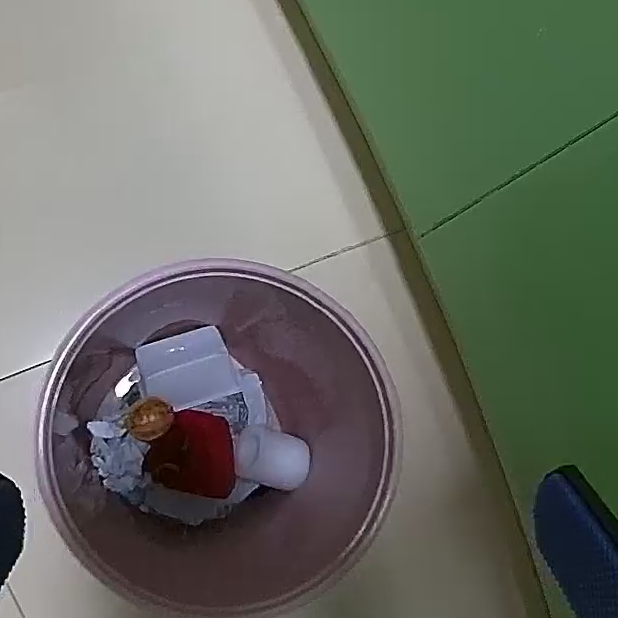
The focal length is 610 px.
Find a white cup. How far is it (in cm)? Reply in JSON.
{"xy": [280, 457], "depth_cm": 46.6}
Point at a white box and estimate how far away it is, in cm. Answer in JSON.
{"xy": [188, 365], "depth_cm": 47.3}
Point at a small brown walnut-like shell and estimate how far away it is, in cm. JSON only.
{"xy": [150, 419], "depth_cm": 44.7}
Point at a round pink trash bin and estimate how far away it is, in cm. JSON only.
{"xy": [355, 338], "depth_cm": 36.3}
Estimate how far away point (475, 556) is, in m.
0.575
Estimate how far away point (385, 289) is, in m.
0.604
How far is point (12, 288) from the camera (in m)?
0.518
